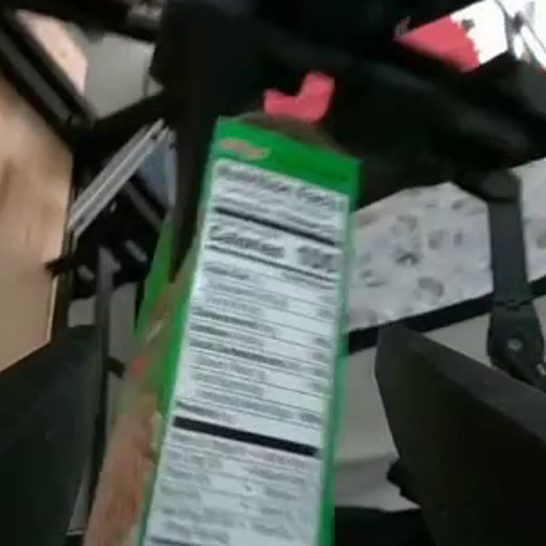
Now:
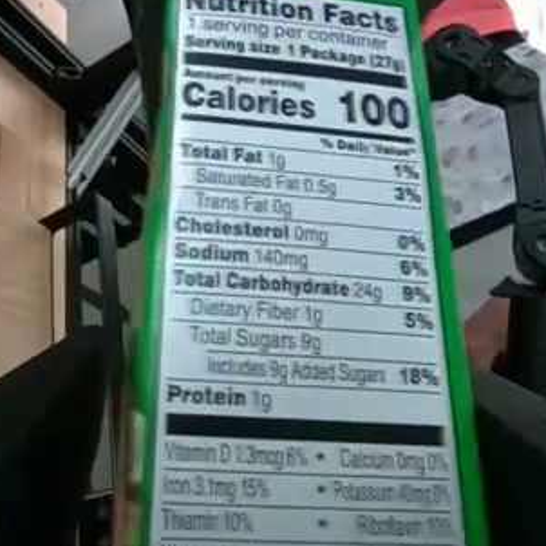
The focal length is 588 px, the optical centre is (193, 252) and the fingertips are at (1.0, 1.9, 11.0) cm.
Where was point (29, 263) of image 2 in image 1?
[29, 302]
